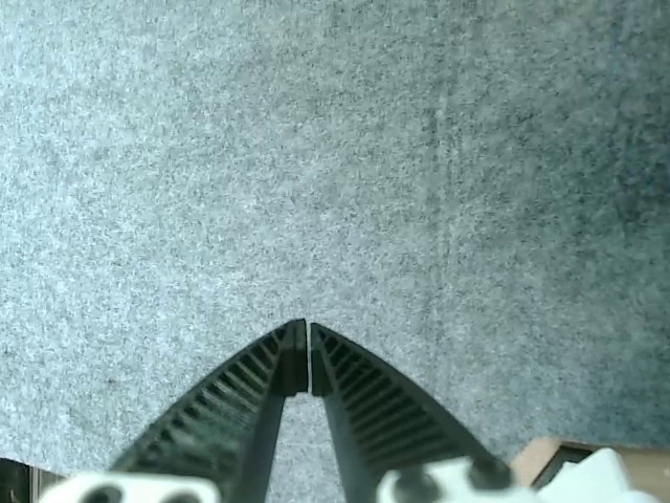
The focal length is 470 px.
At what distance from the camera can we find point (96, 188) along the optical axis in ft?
1.09

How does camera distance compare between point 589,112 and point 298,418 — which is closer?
point 589,112

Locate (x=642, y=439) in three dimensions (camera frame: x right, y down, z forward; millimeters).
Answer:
(137, 83, 209)

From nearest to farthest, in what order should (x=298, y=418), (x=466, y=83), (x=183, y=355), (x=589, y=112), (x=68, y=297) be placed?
1. (x=589, y=112)
2. (x=466, y=83)
3. (x=298, y=418)
4. (x=183, y=355)
5. (x=68, y=297)

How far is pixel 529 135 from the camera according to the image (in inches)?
8.93

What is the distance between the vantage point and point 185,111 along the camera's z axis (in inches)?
11.88

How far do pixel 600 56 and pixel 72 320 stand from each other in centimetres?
36.1

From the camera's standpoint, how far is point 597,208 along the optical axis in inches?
8.51

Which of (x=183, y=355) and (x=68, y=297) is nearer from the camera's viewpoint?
(x=183, y=355)

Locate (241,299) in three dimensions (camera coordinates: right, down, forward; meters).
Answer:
(-0.056, 0.028, 0.288)

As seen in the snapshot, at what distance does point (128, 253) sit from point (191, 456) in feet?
0.87

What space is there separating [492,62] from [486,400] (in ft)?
0.54

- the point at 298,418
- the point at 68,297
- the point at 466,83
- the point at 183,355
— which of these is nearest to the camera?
the point at 466,83

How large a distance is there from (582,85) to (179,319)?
260 mm

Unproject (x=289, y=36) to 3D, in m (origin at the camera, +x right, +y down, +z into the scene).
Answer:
(-0.025, -0.124, 0.273)

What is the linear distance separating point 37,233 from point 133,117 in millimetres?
121

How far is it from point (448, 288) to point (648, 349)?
0.09m

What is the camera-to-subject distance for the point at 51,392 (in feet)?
1.15

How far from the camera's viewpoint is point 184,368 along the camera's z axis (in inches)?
12.01

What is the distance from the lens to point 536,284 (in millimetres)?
226

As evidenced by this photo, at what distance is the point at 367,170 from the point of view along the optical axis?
0.842 ft

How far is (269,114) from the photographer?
0.916 feet
